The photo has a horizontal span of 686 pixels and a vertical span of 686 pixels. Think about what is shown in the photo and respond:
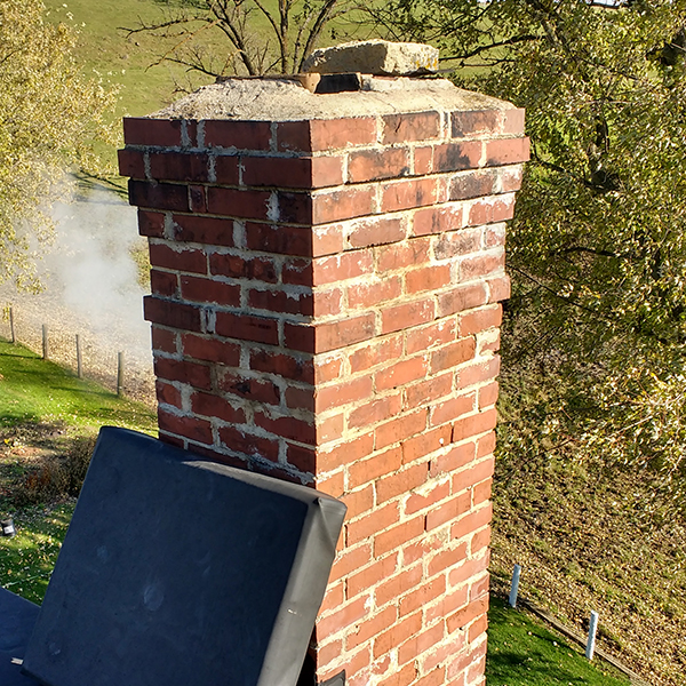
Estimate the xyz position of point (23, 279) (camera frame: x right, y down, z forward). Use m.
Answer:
(-7.15, -1.42, 17.03)

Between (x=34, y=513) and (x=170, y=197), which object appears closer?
(x=170, y=197)

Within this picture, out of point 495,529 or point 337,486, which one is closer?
point 337,486

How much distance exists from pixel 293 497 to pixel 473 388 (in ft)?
2.90

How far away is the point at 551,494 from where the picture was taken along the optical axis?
1661cm

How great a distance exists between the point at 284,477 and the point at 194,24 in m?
49.3

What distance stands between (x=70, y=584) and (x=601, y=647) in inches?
440

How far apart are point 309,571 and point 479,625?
45.1 inches

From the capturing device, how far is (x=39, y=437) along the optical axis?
49.0ft

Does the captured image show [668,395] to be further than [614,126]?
No

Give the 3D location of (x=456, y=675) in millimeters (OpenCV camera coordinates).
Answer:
(419, 1224, 2803)

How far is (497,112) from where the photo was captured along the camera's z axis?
2477 mm

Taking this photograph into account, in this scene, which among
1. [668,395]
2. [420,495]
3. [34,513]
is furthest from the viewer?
[34,513]

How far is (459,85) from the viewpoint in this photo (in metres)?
12.6

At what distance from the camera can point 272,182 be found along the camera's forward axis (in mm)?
2021

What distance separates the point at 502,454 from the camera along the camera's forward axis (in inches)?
385

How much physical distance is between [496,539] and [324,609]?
13153 millimetres

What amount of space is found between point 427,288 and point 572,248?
385 inches

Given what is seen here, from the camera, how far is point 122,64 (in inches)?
1784

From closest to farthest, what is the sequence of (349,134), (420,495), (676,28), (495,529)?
(349,134)
(420,495)
(676,28)
(495,529)

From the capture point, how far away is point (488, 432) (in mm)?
2754

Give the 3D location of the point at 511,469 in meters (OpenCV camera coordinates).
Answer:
(2.40, 1.80, 10.84)

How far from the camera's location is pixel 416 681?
2.62 meters
